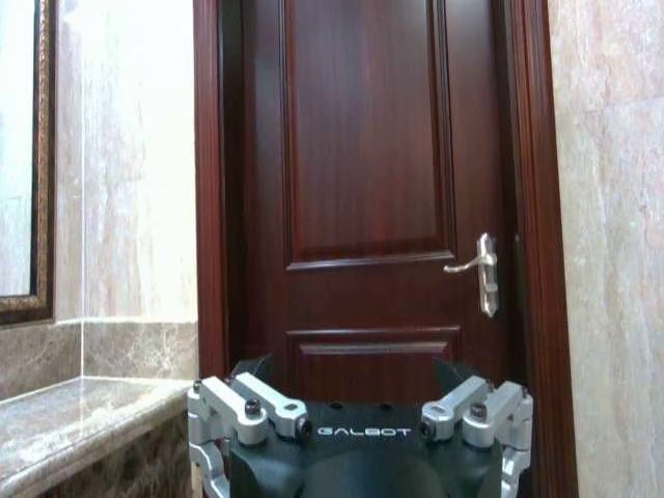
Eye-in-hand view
I'm trying to figure out if point [566, 165] or the dark red-brown wooden door at [368, 176] is closer to the camera. Which?
=> point [566, 165]
Which is closest to the camera between the silver lever handle at [480, 271] and point [592, 253]?
=> point [592, 253]
distance camera point [202, 355]
[cm] Digits only.
=> 83
How long would a straight line from point [61, 93] to point [251, 312] be? [cm] Digits only.
=> 69
